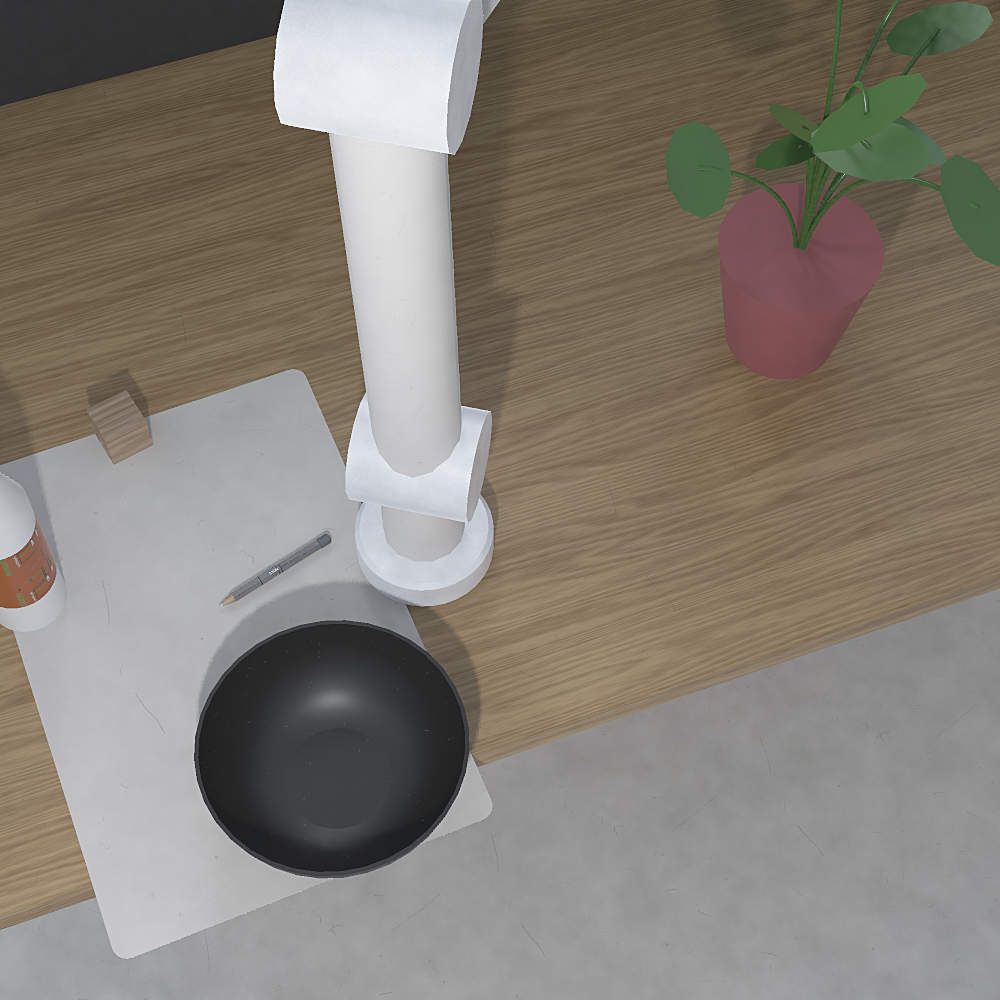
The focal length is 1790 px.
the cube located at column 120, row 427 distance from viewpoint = 1.45 meters
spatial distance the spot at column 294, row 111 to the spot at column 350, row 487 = 0.42 meters
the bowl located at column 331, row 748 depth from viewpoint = 1.35 meters
